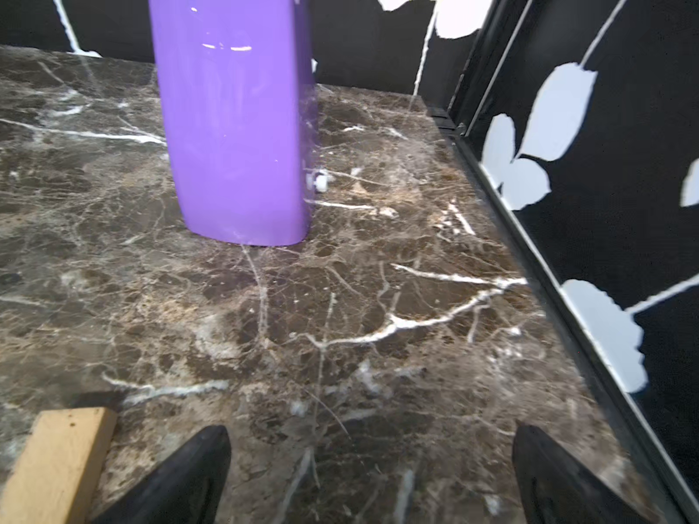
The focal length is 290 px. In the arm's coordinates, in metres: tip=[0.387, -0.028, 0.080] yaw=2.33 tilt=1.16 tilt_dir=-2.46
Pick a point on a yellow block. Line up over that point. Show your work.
Yellow block: at (49, 490)
Spot straight below the gripper: (344, 469)
Error right in the image: about -0.119 m
Error up in the image: about -0.012 m
Image right, in the arm's axes = (cos(yaw), sin(yaw)) = (cos(2.33), sin(2.33)) = (-0.688, 0.725)
Image up, in the arm's axes = (-sin(yaw), cos(yaw)) = (-0.725, -0.688)
Move = error right * image right + error up * image up = -0.119 * (-0.688, 0.725) + (-0.012) * (-0.725, -0.688) = (0.091, -0.078) m
Target = tip + move = (0.387, -0.028) + (0.091, -0.078) = (0.478, -0.106) m
Distance to move = sqrt(0.091^2 + (-0.078)^2) = 0.120 m
Lined up already (within 0.02 m)? 0.120 >= 0.02, so no
